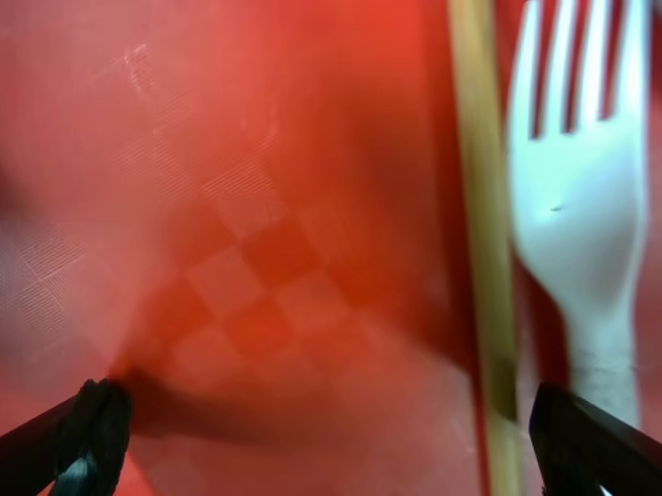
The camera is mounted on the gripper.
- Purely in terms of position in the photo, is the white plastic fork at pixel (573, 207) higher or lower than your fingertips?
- The white plastic fork at pixel (573, 207) is higher in the photo.
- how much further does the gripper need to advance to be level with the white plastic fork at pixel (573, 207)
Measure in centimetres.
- For the fingertips to be even with the white plastic fork at pixel (573, 207), the arm must advance 1.4 centimetres.
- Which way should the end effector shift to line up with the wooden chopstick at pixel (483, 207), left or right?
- To line up with the wooden chopstick at pixel (483, 207), the gripper must shift right.
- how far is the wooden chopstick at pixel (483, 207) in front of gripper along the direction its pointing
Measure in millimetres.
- The forward offset of the wooden chopstick at pixel (483, 207) from the gripper's fingertips along the gripper's axis is 15 millimetres.
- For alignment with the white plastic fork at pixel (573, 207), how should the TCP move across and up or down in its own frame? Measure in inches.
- Aligning the claw with the white plastic fork at pixel (573, 207) in the gripper frame takes 2.0 inches right and 1.6 inches up.
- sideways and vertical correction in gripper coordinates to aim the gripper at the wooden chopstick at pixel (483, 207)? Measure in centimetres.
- To line the gripper up with the wooden chopstick at pixel (483, 207) in its own frame, it should move 3.2 centimetres right and 4.0 centimetres up.
